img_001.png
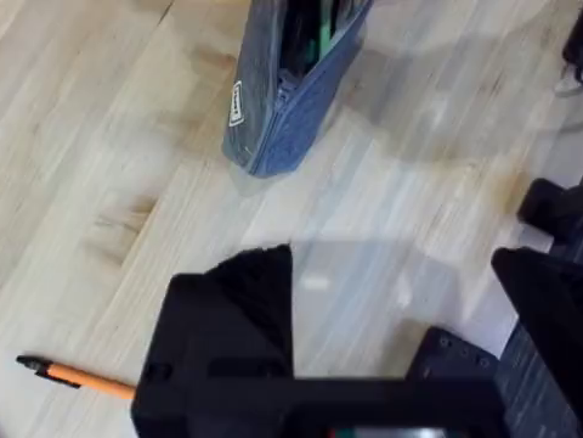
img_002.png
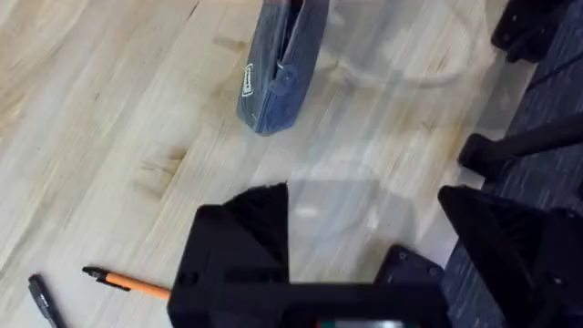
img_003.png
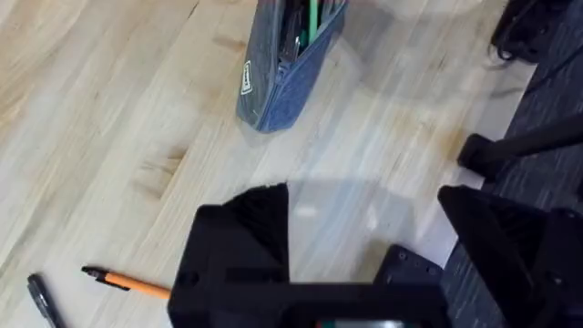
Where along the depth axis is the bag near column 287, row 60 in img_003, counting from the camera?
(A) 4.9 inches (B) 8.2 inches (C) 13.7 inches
(C)
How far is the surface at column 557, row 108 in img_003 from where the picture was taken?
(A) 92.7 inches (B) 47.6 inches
(B)
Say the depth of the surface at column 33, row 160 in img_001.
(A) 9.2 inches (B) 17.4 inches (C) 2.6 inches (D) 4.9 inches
(B)
